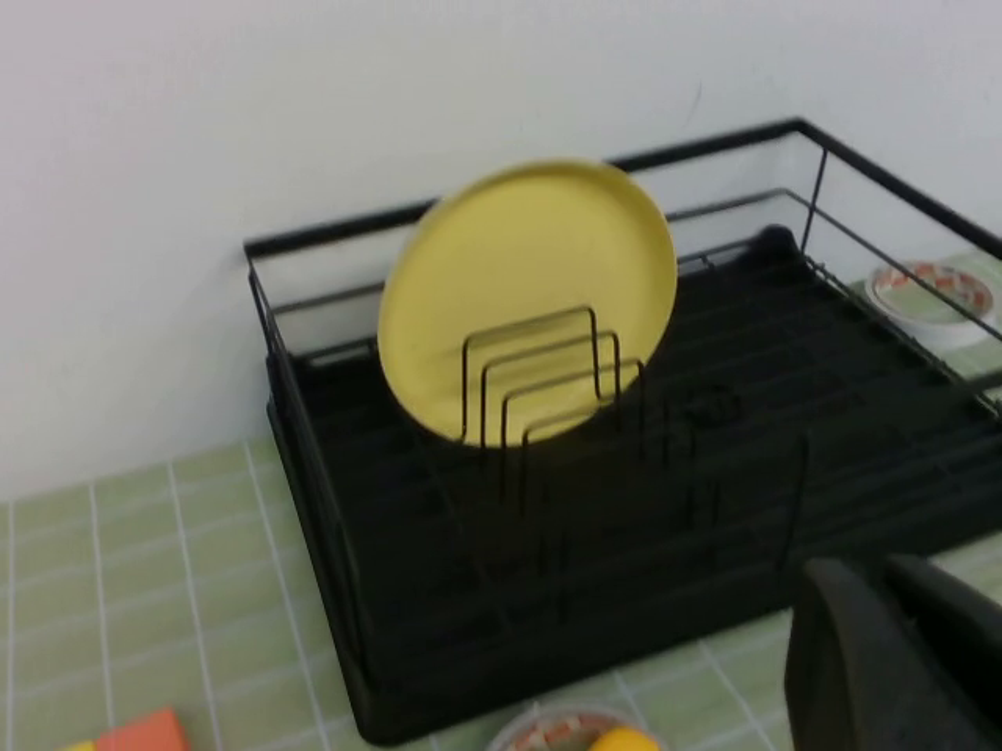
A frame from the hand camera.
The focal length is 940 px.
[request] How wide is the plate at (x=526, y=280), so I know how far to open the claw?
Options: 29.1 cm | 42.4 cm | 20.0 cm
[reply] 20.0 cm
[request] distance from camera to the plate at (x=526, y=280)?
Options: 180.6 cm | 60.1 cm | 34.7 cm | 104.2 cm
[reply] 60.1 cm
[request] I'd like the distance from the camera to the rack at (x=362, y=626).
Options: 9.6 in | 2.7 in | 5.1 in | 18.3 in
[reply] 18.3 in
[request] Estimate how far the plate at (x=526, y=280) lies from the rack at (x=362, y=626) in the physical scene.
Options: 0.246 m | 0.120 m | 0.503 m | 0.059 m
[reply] 0.246 m
